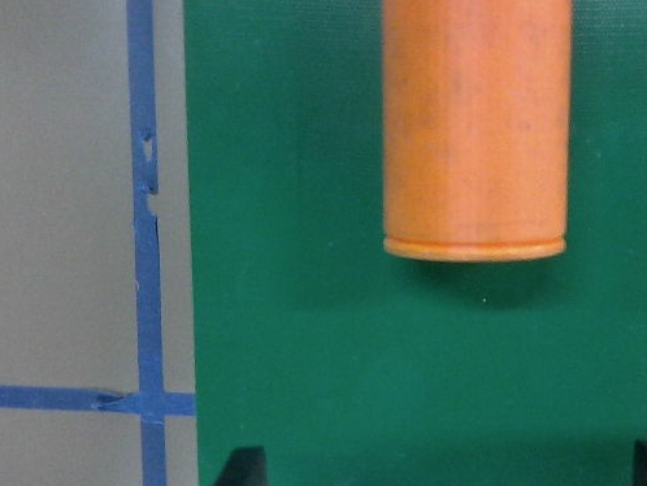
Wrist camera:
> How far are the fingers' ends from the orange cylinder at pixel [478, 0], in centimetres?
Something like 11.5 cm.
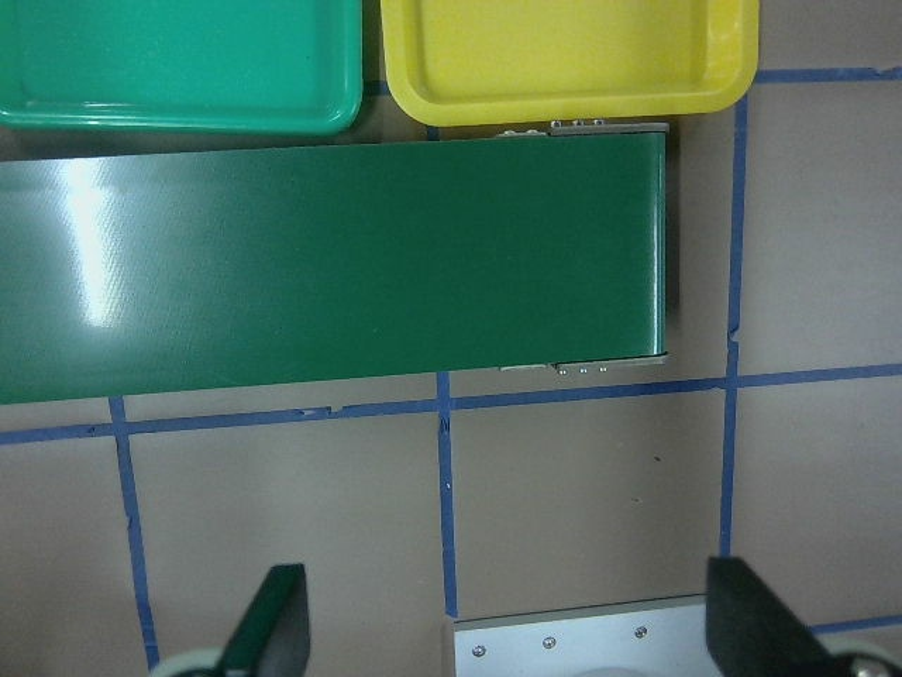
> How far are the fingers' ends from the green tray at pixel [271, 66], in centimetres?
Something like 41.1 cm.
